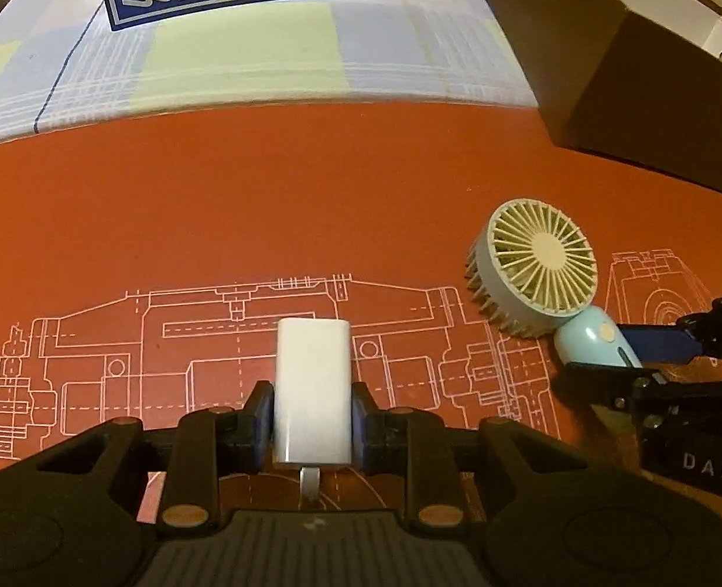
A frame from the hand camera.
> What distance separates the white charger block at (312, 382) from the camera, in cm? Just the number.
13.4
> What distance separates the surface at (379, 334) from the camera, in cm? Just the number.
19.7
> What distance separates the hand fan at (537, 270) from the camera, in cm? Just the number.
18.8
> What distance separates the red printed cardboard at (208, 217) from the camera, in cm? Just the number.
21.1
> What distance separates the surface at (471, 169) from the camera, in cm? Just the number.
25.3
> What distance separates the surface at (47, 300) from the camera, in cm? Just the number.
17.6
